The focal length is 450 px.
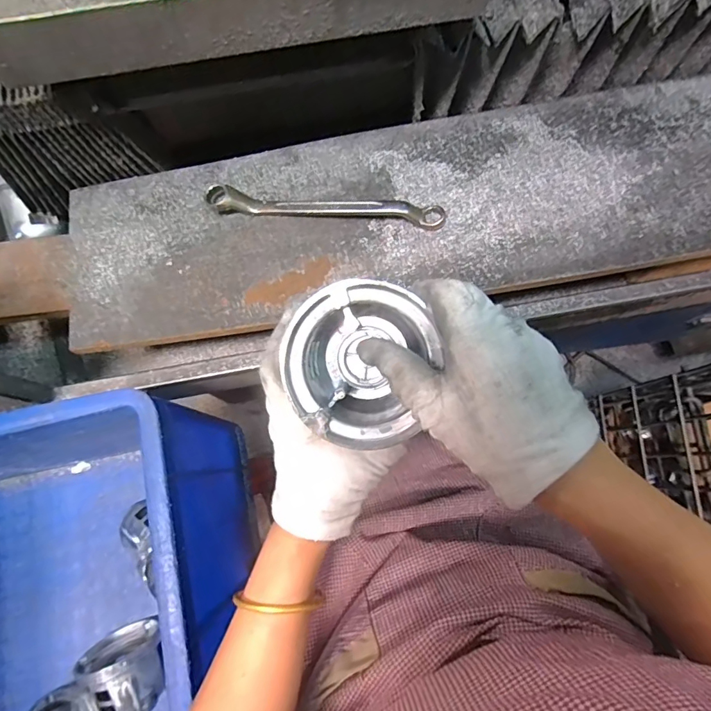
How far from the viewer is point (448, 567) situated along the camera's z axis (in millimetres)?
377

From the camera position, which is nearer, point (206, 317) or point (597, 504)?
point (597, 504)

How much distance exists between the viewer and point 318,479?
272 mm

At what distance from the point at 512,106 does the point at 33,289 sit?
49.3 centimetres

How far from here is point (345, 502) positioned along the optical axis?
0.904 ft

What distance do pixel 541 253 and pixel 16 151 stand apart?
46.9 cm

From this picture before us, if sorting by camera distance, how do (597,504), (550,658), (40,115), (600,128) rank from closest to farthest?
1. (597,504)
2. (550,658)
3. (40,115)
4. (600,128)

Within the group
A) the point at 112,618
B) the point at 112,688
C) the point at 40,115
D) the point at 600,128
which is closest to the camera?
the point at 40,115

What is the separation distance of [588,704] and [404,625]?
0.160 meters

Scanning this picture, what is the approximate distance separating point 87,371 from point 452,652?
1.487 ft

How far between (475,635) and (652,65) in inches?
20.88

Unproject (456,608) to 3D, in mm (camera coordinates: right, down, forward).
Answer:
(72, 181, 321)

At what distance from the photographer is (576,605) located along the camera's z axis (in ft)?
1.055

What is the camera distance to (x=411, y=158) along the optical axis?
0.431 meters

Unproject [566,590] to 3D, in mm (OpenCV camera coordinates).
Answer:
(157, 175, 334)

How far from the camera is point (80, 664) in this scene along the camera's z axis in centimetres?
52.1

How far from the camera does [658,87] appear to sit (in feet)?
1.459

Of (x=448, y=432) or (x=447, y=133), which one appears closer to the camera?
(x=448, y=432)

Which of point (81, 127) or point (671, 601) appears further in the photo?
point (81, 127)

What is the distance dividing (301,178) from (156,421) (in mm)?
256

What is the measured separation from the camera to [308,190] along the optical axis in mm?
425

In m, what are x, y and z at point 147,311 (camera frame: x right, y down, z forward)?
(-0.184, -0.039, 0.399)

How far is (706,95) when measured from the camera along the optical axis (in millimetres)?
441
